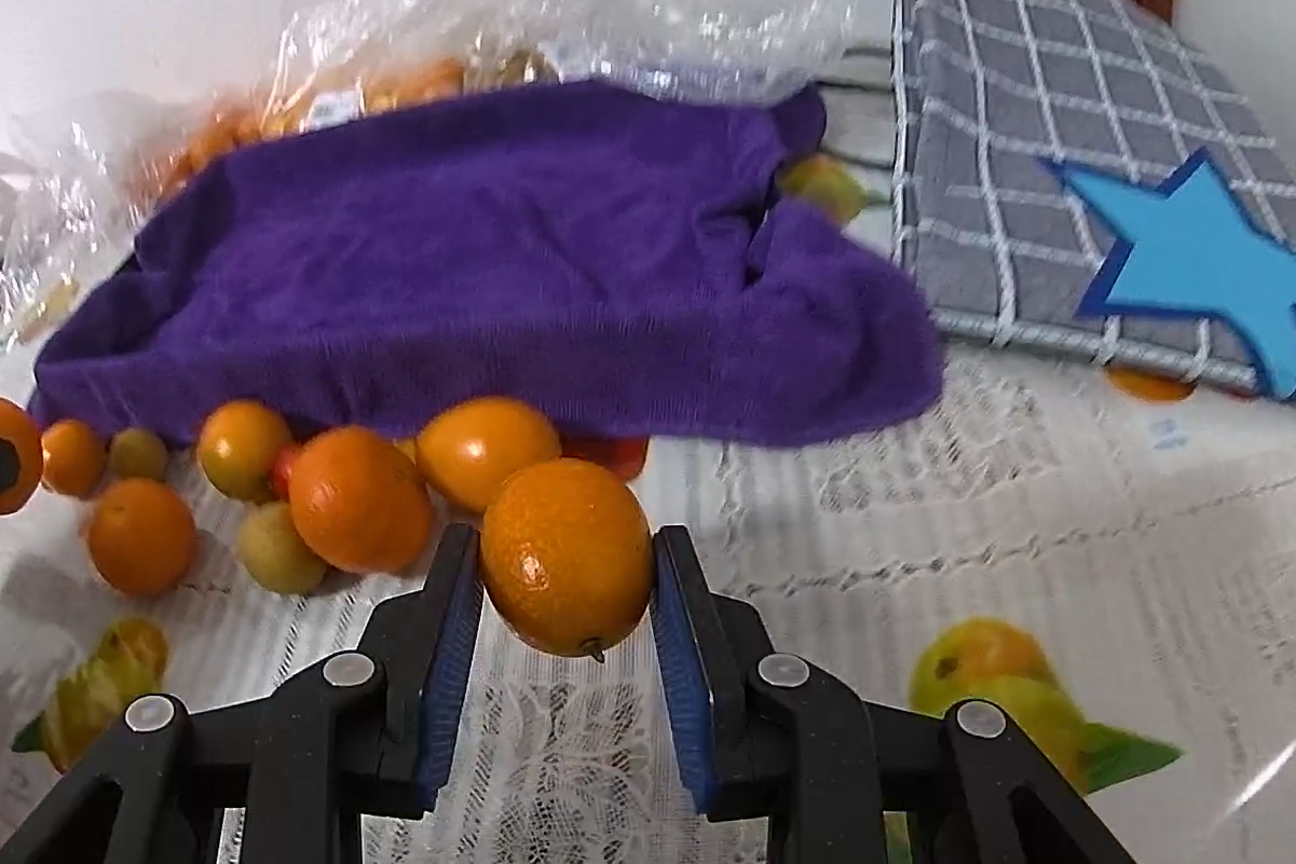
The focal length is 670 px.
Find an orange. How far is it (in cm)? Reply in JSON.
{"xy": [567, 567], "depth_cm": 9.8}
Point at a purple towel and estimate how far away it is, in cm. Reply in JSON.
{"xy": [591, 251], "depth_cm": 26.3}
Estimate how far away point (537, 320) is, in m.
0.188
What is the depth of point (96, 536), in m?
0.172
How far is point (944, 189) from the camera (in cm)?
23.1
